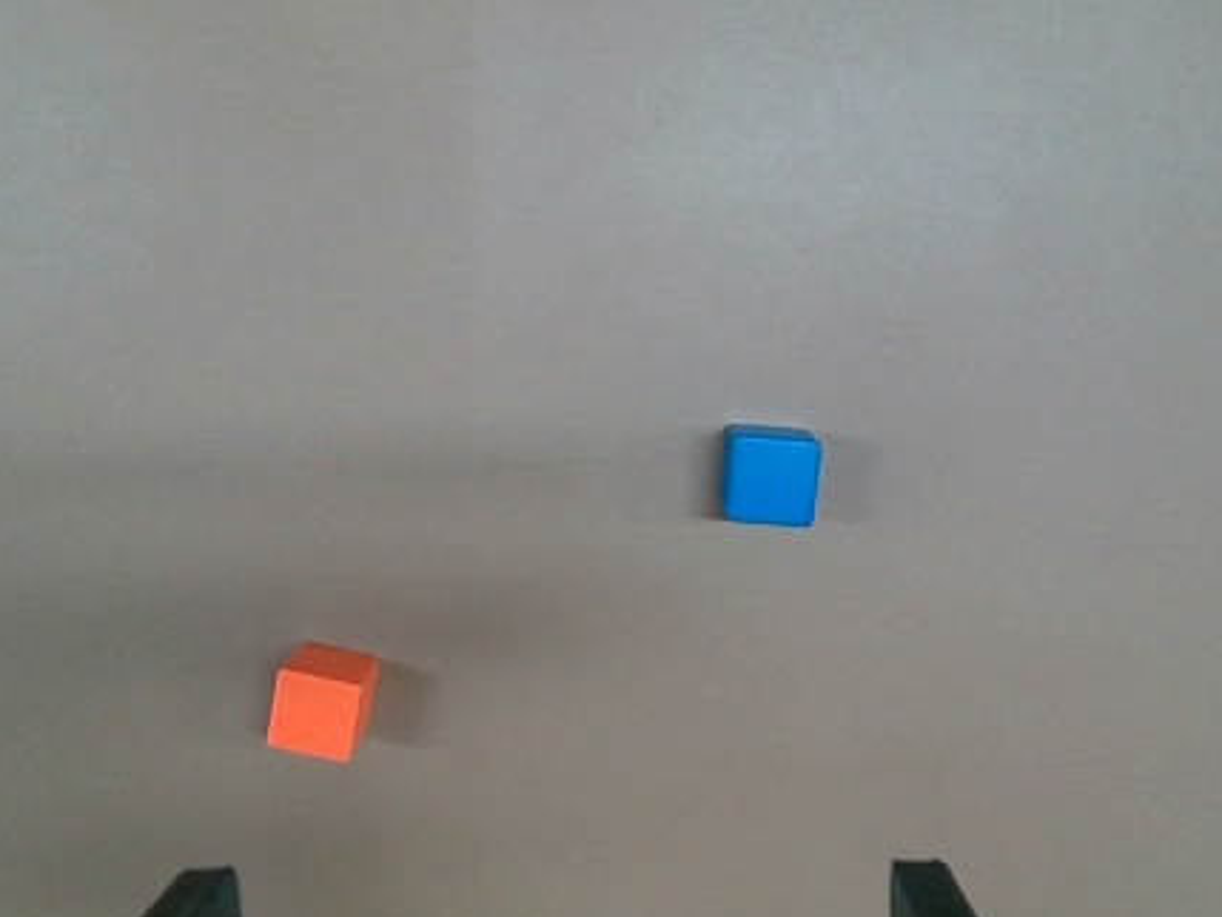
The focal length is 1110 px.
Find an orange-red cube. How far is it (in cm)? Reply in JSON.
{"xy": [326, 682], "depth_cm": 64.1}
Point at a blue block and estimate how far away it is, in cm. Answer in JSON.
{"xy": [767, 474], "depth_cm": 61.4}
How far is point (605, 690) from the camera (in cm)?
68.9
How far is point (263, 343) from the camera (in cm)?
65.1
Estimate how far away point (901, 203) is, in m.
0.633
